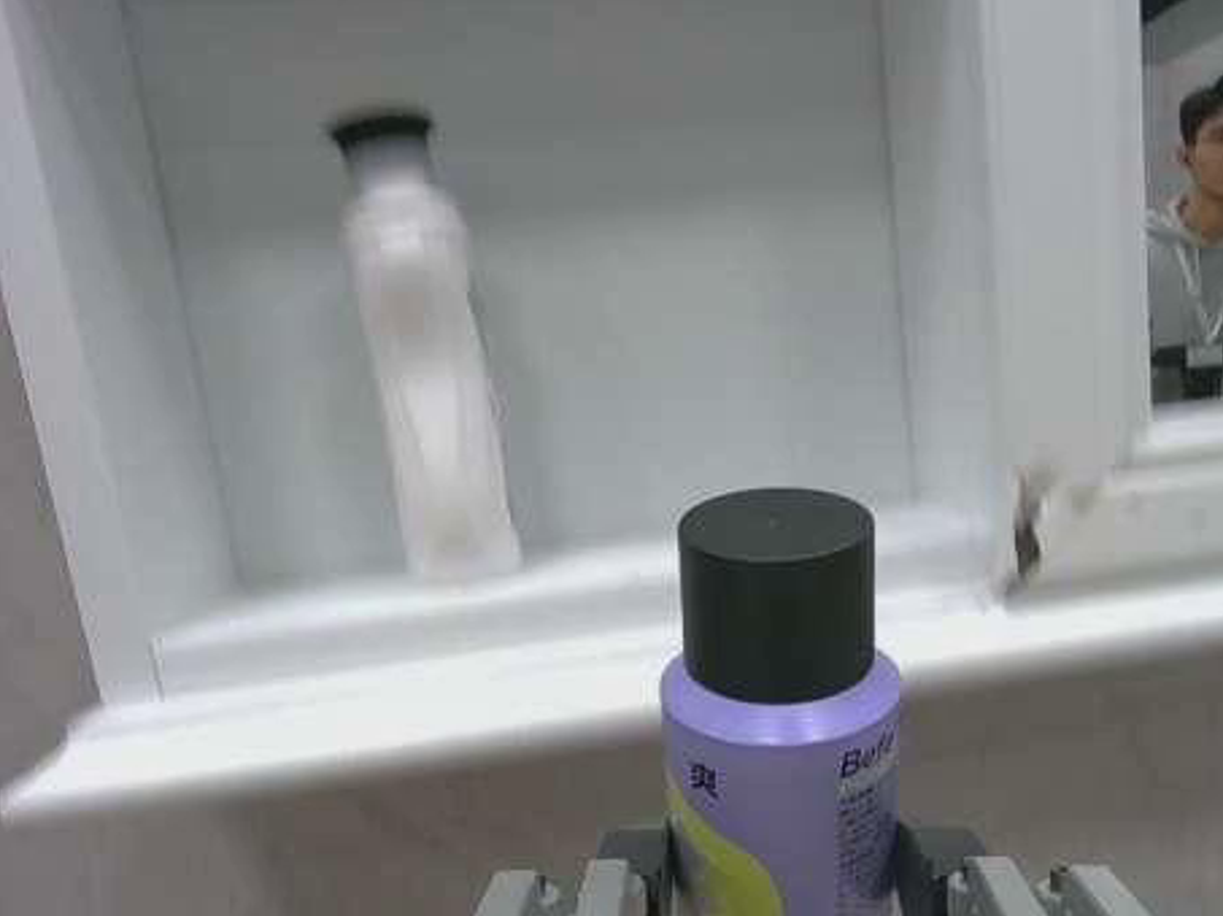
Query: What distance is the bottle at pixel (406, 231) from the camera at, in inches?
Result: 13 inches
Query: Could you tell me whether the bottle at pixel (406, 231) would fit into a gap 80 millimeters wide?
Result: yes
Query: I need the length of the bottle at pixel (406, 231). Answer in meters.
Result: 0.15 meters
